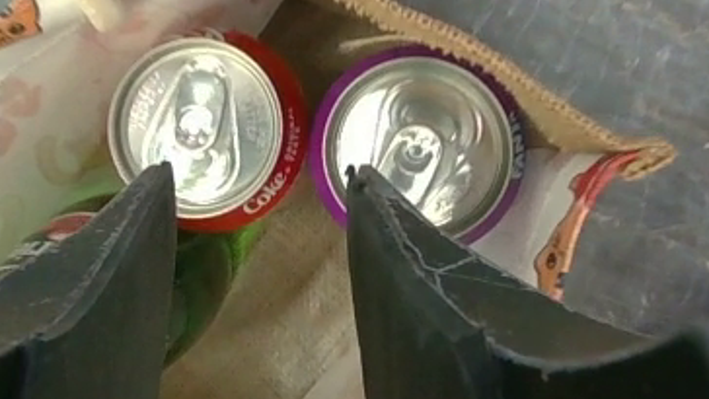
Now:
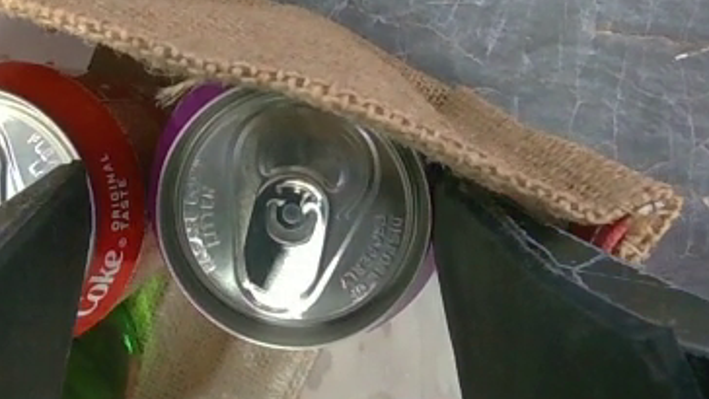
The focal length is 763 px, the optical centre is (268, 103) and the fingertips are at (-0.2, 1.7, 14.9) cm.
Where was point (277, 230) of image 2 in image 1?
[404, 161]
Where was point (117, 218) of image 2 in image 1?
[289, 152]
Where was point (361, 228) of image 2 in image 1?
[460, 169]
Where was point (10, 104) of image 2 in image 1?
[237, 59]
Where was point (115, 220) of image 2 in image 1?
[288, 153]
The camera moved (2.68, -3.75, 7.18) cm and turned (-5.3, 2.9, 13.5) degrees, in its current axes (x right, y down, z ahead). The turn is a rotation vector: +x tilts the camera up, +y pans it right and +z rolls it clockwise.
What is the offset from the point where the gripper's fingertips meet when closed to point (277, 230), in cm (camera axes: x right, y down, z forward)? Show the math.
Match in image 1: (404, 161)
Lens distortion: small
With the camera's turn undone = (404, 161) rotated by (5.3, -2.9, -13.5) degrees = (366, 62)
Disparity in y = 62 − 230 = -168 px
Pixels from centre = 62 − 103 = -41 px
Depth = (focal length × move down − pixels from centre × move ahead) / disparity = (763 × (-3.75) − (-41) × 7.18) / (-168) = (-2861.25 − (-294.38)) / (-168) = -2566.87 / (-168) = 15.3 cm
Right of the camera = (x − centre x) × depth / focal length = (277 − 268) × 15.3 / 763 = 0.2 cm
Down from the camera = (y − centre y) × depth / focal length = (230 − 103) × 15.3 / 763 = 2.5 cm
Offset = (right, down, depth) − fingertips = (0.2, 2.5, 15.3) − (-0.2, 1.7, 14.9) = (0.4, 0.8, 0.4) cm
Is that point where the fingertips would close? yes
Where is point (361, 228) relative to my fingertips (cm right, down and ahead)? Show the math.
Match in image 1: (460, 169)
Lens distortion: small
With the camera's turn undone = (460, 169) rotated by (5.3, -2.9, -13.5) degrees = (421, 57)
Disparity in y = 57 − 228 = -171 px
Pixels from centre = 57 − 103 = -46 px
Depth = (focal length × move down − pixels from centre × move ahead) / disparity = (763 × (-3.75) − (-46) × 7.18) / (-171) = (-2861.25 − (-330.28)) / (-171) = -2530.97 / (-171) = 14.8 cm
Right of the camera = (x − centre x) × depth / focal length = (361 − 268) × 14.8 / 763 = 1.8 cm
Down from the camera = (y − centre y) × depth / focal length = (228 − 103) × 14.8 / 763 = 2.4 cm
Offset = (right, down, depth) − fingertips = (1.8, 2.4, 14.8) − (-0.2, 1.7, 14.9) = (2.0, 0.7, -0.1) cm
Is that point where the fingertips would close? yes
